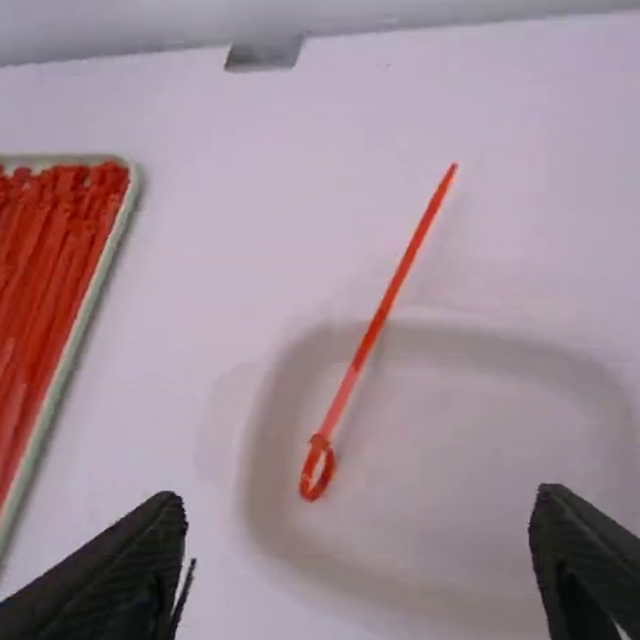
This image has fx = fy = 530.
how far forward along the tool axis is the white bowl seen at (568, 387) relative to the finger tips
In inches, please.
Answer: 6.0 in.
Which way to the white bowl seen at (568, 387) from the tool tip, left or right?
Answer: Right.
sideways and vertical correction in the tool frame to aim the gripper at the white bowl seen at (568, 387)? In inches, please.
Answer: Right by 4.1 in, down by 2.7 in.
